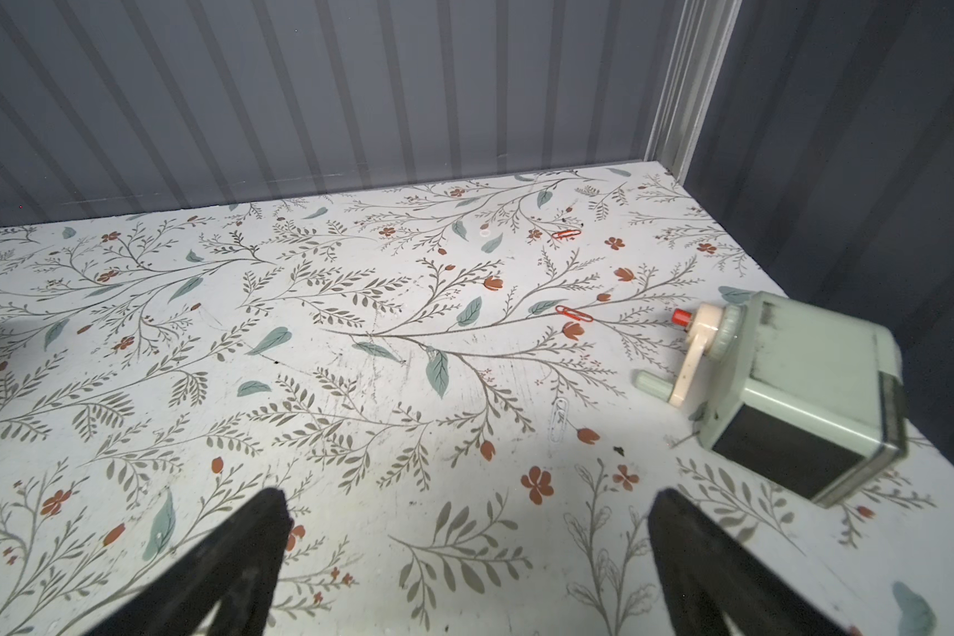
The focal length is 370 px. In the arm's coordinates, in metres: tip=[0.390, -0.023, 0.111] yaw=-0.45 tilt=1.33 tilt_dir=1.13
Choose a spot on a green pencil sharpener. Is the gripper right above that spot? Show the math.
Green pencil sharpener: at (808, 398)
Going straight down, the gripper lands at: (483, 613)
Error right in the picture: about 0.141 m
Error up in the picture: about 0.057 m
Picture right, in the arm's axes = (cos(yaw), sin(yaw)) = (cos(-0.45), sin(-0.45)) = (0.900, -0.435)
Picture up, in the arm's axes = (-sin(yaw), cos(yaw)) = (0.435, 0.900)
Move = error right * picture right + error up * picture up = 0.141 * (0.900, -0.435) + 0.057 * (0.435, 0.900) = (0.152, -0.010) m
Target = tip + move = (0.390, -0.023) + (0.152, -0.010) = (0.542, -0.033) m
Distance to move = sqrt(0.152^2 + (-0.010)^2) = 0.152 m
Lined up (within 0.02 m)? 0.152 >= 0.02, so no
